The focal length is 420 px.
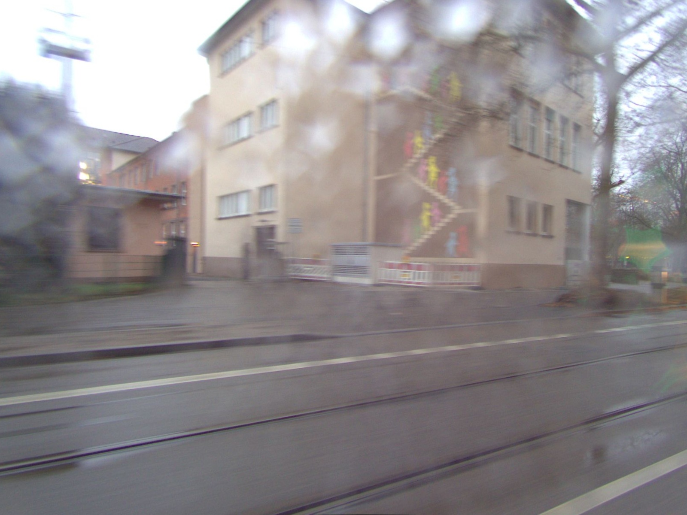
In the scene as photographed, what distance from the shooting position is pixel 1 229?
11.1 m

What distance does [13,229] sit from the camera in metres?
10.8

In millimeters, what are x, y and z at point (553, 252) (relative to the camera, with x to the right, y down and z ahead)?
(11347, -277, 22219)

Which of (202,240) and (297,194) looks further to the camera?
(202,240)

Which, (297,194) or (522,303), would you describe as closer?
(522,303)

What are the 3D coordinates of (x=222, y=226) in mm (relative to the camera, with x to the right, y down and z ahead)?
(-7102, -1745, 25369)

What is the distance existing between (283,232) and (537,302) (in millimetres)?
11927

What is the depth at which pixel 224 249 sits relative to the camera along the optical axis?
82.3 ft

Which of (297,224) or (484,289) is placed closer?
(484,289)

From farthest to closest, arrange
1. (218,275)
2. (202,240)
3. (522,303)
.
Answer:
1. (202,240)
2. (218,275)
3. (522,303)

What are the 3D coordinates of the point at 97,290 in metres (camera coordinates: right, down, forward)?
(-6.65, 0.85, 11.82)

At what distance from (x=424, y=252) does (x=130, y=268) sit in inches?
447

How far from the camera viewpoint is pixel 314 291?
19.8 m

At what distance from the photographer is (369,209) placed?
23.3m

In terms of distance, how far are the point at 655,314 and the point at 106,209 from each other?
18.1 meters

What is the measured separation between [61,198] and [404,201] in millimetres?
14388

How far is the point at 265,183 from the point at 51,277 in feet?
37.6

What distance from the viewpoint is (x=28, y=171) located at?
10809 mm

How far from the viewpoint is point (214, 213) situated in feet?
86.1

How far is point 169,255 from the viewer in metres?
15.3

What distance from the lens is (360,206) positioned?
23.6 meters

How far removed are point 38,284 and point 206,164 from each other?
1692 centimetres

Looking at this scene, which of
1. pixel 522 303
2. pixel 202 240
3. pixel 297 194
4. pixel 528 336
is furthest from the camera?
pixel 202 240
